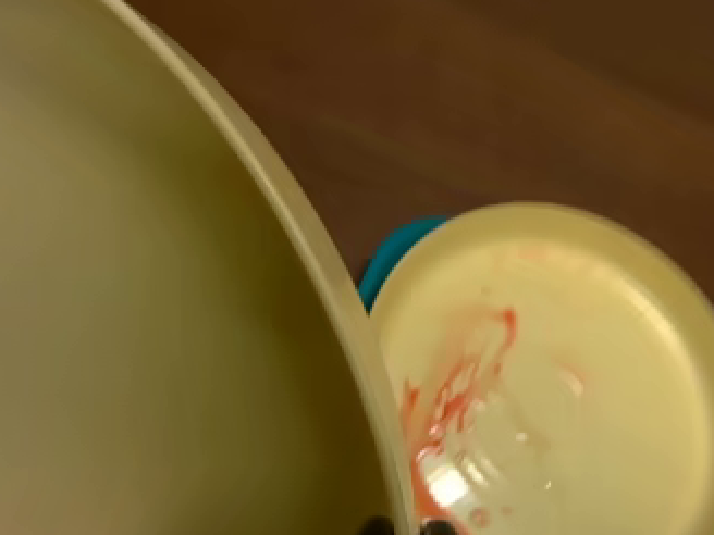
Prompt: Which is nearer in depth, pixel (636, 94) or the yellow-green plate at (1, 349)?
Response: The yellow-green plate at (1, 349).

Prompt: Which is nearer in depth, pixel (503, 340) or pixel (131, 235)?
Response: Pixel (131, 235).

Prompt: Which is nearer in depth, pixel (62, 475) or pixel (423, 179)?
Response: Pixel (62, 475).

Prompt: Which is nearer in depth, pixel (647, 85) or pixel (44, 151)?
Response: Pixel (44, 151).

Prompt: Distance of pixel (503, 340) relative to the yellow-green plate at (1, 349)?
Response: 23.5 cm.

